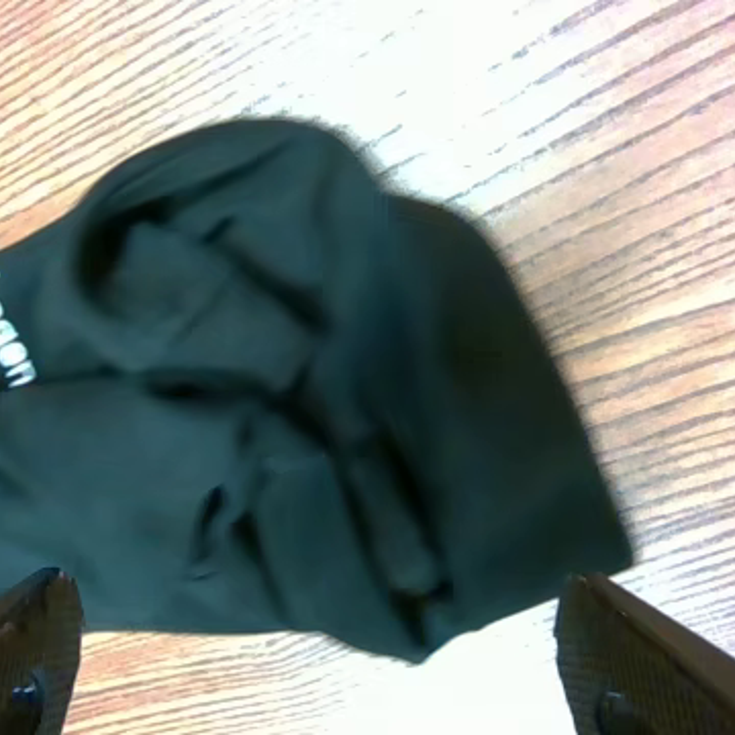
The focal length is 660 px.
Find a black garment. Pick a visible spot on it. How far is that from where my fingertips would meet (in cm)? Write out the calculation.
Where the fingertips would meet: at (315, 607), depth ≈ 9.5 cm
Black garment: at (278, 446), depth ≈ 23.5 cm
Ahead = object depth − fingertip depth = 23.5 − 9.5 = 14.0 cm
Right of the fingertips ≈ -1.3 cm
Down from the fingertips ≈ -0.6 cm
Straight-line distance = √(ahead² + right² + down²) = √(14.0² + (-1.3)² + (-0.6)²) = 14.1 cm
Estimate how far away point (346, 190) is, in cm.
22.3
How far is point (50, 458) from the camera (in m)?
0.245
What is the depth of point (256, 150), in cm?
22.6
